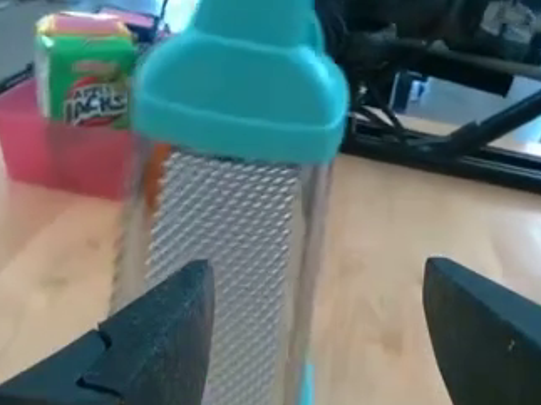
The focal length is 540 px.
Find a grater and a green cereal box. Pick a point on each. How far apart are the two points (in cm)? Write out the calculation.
Grater: at (240, 96), depth ≈ 18.0 cm
Green cereal box: at (87, 52), depth ≈ 44.1 cm
Offset across the image ≈ 15.7 cm
Depth offset = 44.1 - 18.0 = 26.1 cm
Distance = √(offset across the image² + depth offset²) = √(15.7² + 26.1²) = 30.5 cm
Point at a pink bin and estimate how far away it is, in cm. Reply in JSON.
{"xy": [62, 158], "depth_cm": 45.9}
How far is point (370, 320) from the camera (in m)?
0.39
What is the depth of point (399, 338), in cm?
37.3
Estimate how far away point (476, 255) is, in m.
0.48
